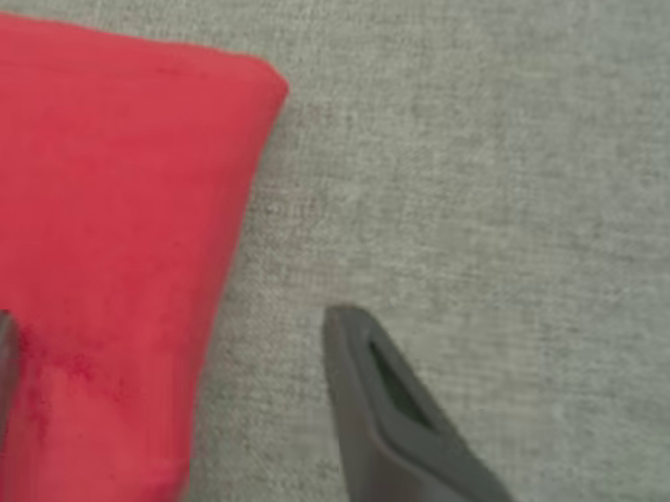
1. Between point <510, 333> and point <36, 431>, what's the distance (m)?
It comes to 0.075m.
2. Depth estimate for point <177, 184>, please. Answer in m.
About 0.116m from the camera.
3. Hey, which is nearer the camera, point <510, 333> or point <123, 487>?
Point <123, 487>, it seems.
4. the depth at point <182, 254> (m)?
Estimated at 0.110m.
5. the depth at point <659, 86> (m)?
Point <659, 86> sits about 0.164m away.
